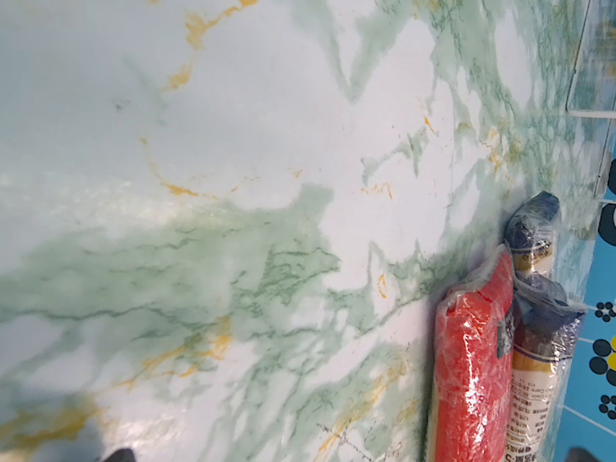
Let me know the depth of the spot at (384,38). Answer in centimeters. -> Close to 15.6 centimeters.
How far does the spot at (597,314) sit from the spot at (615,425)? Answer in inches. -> Looks like 6.7 inches.
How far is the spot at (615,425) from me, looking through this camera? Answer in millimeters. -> Looks like 678 millimeters.
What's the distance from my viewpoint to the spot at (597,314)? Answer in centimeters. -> Roughly 70.9 centimeters.
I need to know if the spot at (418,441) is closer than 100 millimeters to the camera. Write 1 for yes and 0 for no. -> 0
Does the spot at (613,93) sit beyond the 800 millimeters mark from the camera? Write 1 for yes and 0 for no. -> 0
